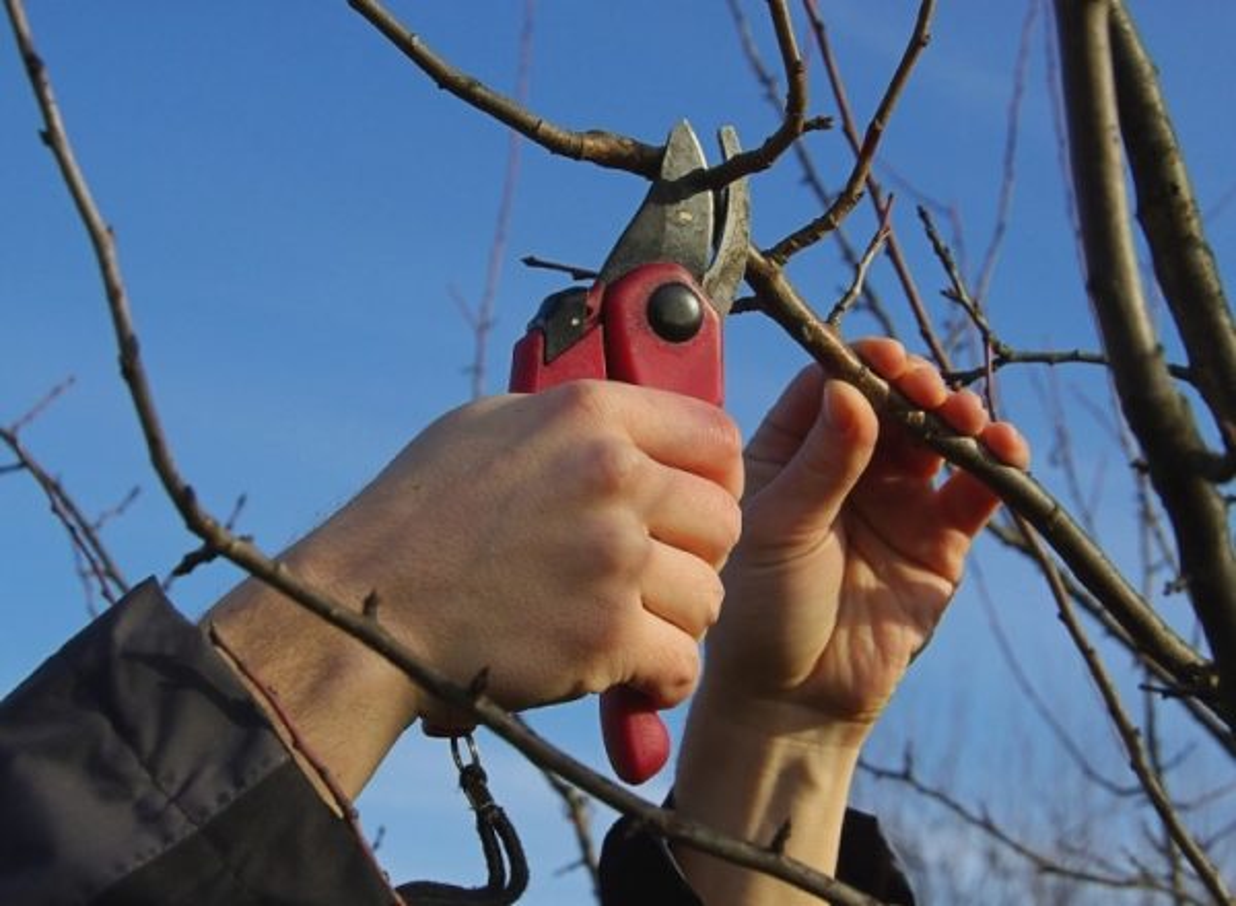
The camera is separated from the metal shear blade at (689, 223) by 0.866 meters.
